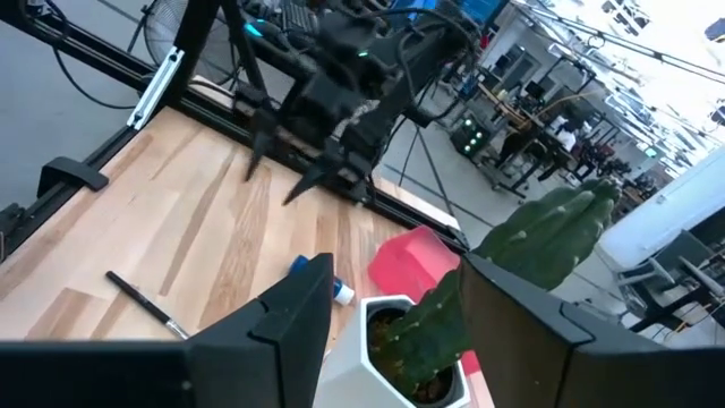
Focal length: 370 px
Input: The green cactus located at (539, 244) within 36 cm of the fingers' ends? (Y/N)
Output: Y
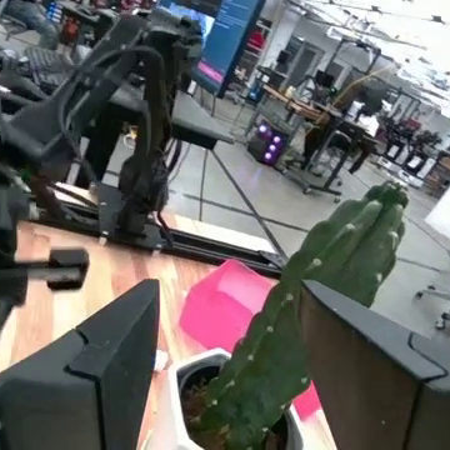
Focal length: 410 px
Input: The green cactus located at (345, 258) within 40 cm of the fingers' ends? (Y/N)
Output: Y
